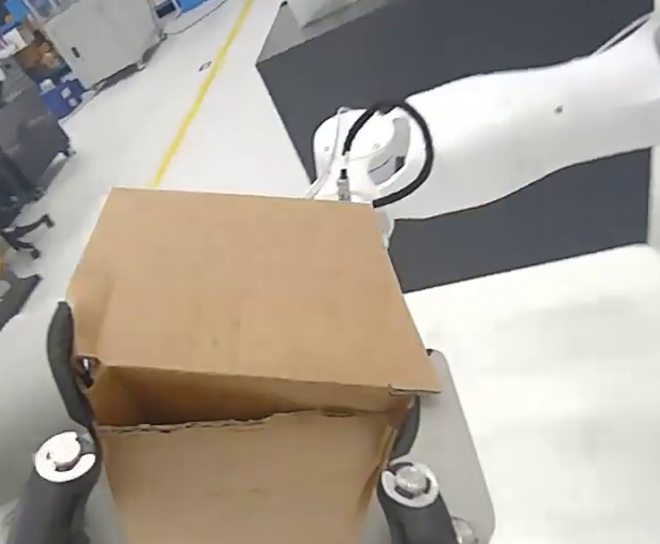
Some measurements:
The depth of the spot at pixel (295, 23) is 127.7 cm.
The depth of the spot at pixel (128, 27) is 592.3 cm.
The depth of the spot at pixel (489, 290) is 76.5 cm.
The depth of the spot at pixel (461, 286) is 78.9 cm.
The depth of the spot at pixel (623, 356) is 62.4 cm.
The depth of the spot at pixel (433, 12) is 109.7 cm.
